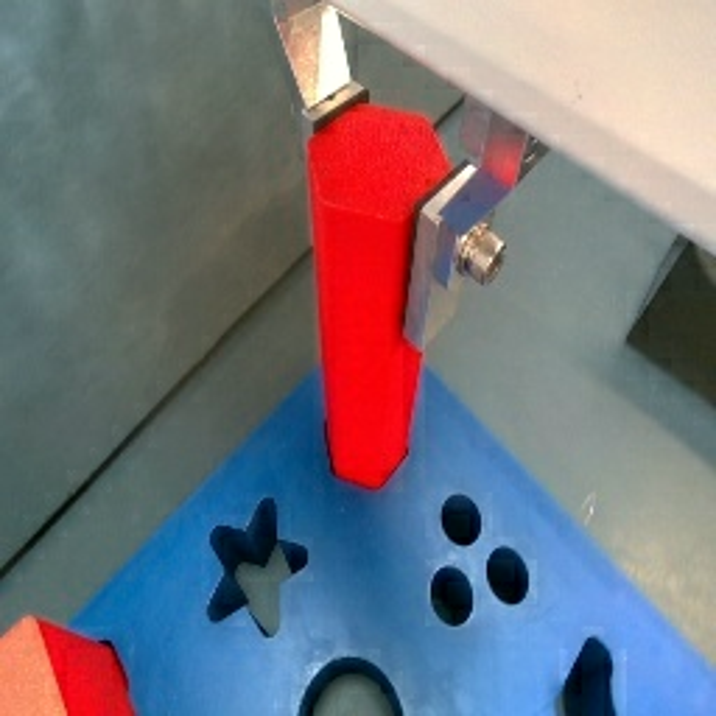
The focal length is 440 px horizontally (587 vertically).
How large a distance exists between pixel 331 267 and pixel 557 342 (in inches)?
8.98

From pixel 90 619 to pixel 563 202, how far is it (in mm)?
383

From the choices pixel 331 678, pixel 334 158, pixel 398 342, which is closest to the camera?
pixel 334 158

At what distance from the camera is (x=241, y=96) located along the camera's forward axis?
11.94 inches

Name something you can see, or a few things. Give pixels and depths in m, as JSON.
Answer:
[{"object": "blue board", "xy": [378, 560], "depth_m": 0.197}]

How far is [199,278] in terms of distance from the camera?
294 mm

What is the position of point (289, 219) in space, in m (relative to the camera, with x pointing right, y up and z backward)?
(-0.045, 0.080, -0.328)

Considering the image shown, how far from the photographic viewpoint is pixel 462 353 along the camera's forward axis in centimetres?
30.2

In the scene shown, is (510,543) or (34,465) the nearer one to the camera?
(510,543)

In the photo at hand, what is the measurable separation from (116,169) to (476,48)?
253mm

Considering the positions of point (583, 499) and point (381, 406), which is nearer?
point (381, 406)

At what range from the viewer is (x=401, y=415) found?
0.173 meters

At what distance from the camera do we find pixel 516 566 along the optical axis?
20.0cm

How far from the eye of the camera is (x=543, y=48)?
2.72 inches

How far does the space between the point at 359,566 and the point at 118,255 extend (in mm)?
199

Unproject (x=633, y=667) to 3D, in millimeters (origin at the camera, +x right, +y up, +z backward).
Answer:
(115, -93, -176)

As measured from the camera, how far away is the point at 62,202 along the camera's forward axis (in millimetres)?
248

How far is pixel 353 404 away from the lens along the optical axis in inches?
6.63
